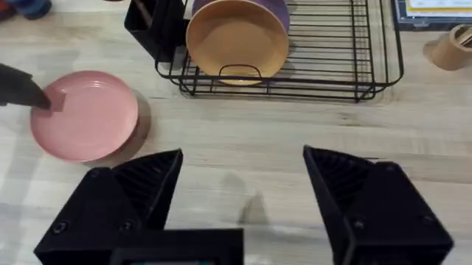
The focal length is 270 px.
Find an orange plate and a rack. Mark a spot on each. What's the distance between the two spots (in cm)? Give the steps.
Orange plate: pixel (237, 34), depth ≈ 46.4 cm
Rack: pixel (343, 65), depth ≈ 53.2 cm
Difference in the image plane ≈ 21.3 cm
Depth difference = 53.2 − 46.4 = 6.8 cm
Straight-line distance = √(difference in the image plane² + depth difference²) = √(21.3² + 6.8²) = 22.4 cm
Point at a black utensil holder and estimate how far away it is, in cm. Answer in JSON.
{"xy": [159, 37], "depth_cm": 47.8}
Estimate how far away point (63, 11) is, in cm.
67.3
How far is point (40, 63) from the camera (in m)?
0.619
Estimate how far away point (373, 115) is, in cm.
49.0
